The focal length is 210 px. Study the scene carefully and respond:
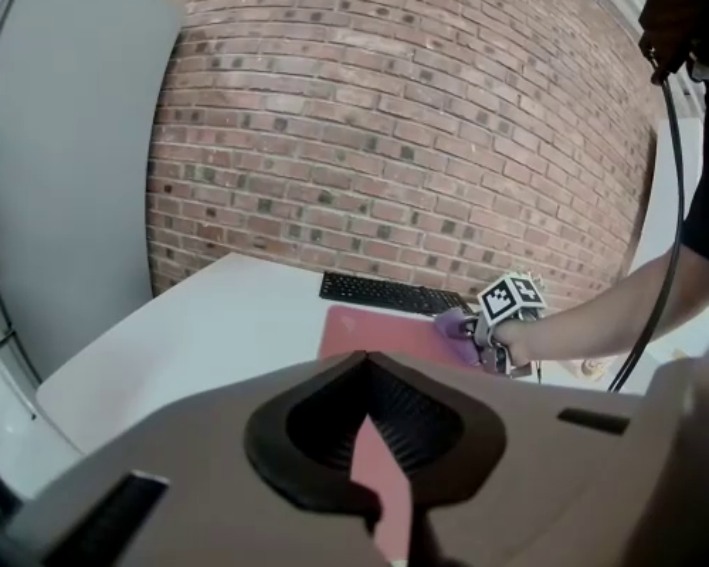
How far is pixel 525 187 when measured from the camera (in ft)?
1.763

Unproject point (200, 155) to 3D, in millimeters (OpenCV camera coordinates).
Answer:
(-475, -369, 499)

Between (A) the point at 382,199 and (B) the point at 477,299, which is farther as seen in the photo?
(B) the point at 477,299

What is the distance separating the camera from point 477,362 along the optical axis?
387 millimetres

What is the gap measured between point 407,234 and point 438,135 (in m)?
0.305

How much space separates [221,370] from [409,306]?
0.431 meters

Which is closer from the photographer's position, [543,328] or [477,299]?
[543,328]

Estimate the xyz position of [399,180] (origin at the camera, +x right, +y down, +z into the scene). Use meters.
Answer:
(0.124, -0.286, 0.543)

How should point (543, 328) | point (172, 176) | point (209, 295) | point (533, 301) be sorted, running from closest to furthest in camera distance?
point (543, 328) → point (533, 301) → point (209, 295) → point (172, 176)

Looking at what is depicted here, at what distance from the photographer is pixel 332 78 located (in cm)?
41.5

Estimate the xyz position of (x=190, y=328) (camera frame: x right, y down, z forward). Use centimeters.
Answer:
(-28.6, 8.6, 33.0)

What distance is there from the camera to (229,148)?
1.625ft

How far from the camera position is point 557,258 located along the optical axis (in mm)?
650

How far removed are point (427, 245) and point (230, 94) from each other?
2.467 feet

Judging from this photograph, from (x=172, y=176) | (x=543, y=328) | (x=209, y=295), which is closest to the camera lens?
(x=543, y=328)

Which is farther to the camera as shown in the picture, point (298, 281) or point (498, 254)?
point (498, 254)

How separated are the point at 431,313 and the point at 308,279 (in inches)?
13.78

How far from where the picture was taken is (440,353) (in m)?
0.425

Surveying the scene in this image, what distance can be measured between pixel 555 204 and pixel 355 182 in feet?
2.391

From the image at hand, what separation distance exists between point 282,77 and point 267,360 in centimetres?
68.5

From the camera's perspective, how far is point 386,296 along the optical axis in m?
0.565

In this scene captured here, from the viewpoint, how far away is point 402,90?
0.428 meters

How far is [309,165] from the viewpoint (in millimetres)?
524
